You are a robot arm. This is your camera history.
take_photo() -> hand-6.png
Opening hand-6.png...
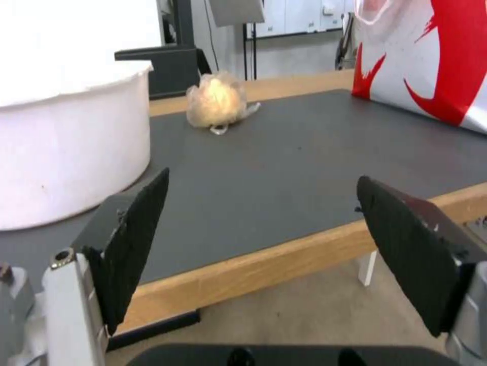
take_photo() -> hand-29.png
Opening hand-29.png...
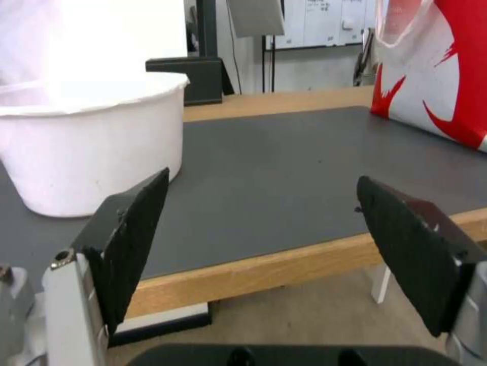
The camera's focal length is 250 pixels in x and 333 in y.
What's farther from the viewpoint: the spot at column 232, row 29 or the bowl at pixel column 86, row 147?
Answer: The spot at column 232, row 29.
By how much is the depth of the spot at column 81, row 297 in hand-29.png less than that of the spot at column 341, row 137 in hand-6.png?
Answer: 0.308 m.
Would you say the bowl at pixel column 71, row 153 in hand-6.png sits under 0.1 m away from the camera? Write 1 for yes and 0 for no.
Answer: 0
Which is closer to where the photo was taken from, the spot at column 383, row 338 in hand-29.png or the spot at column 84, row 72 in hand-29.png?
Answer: The spot at column 84, row 72 in hand-29.png.
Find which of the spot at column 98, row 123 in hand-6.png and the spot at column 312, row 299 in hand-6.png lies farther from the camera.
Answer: The spot at column 312, row 299 in hand-6.png.
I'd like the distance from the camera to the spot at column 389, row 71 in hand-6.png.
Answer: Approx. 0.433 m.
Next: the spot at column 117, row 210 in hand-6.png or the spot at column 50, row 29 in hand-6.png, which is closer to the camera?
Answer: The spot at column 117, row 210 in hand-6.png.
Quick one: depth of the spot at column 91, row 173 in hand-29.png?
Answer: Approx. 0.256 m.
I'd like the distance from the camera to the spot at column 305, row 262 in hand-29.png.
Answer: Approx. 0.228 m.
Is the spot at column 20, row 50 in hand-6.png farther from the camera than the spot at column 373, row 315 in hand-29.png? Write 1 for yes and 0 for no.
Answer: 0
